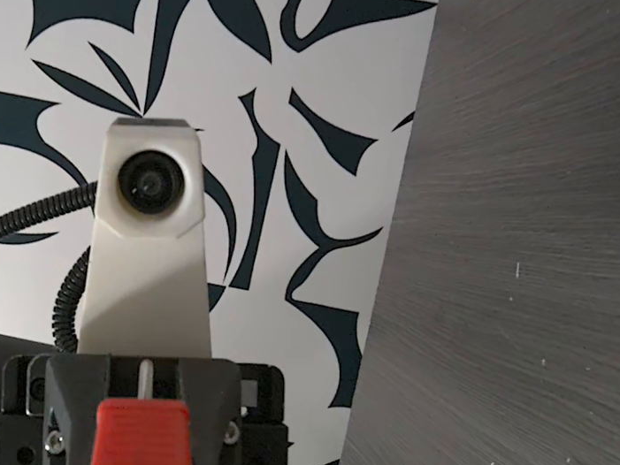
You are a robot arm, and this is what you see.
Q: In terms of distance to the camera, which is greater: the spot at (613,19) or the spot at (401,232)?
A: the spot at (401,232)
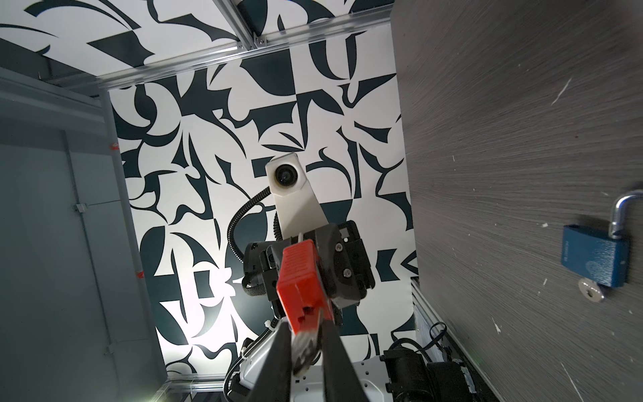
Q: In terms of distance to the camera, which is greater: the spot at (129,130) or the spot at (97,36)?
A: the spot at (129,130)
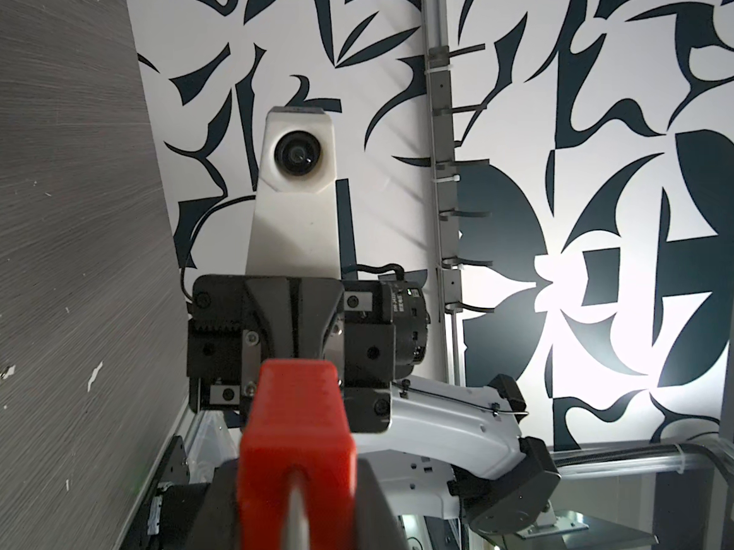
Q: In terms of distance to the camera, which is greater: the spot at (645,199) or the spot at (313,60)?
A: the spot at (645,199)
